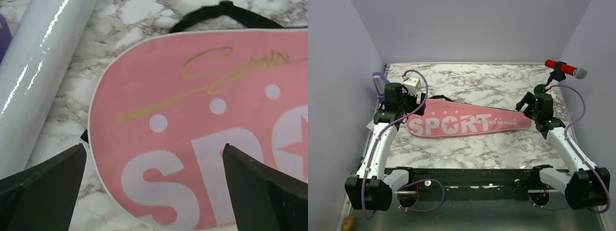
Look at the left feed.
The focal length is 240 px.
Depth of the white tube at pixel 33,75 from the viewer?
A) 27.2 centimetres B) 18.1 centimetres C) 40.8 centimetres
A
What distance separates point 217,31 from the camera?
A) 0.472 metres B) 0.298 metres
B
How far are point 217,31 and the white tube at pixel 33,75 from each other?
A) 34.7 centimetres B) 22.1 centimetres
B
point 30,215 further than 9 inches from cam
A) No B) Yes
A
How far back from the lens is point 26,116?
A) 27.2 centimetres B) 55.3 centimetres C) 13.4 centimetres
A
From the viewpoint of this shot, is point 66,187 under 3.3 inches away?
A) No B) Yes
A
